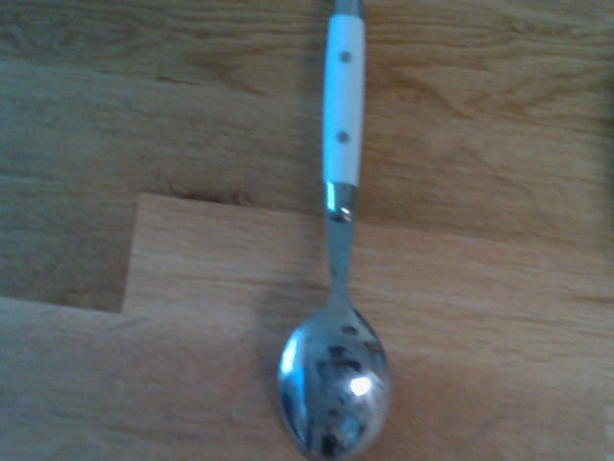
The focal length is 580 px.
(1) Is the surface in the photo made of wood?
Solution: Yes, the surface is made of wooden boards with visible grain.
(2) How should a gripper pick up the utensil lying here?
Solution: Grip it across the white handle, closing on its two long sides, and lift gently.
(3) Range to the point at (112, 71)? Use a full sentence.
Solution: Seen from the camera, the point at (112, 71) lies at a depth of 26.7 cm.
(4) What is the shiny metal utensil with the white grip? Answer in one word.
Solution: Spoon
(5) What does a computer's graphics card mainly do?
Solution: Renders images for display
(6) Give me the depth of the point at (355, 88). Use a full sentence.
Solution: Relative to the camera, the point at (355, 88) sits at a depth of 24.9 cm.
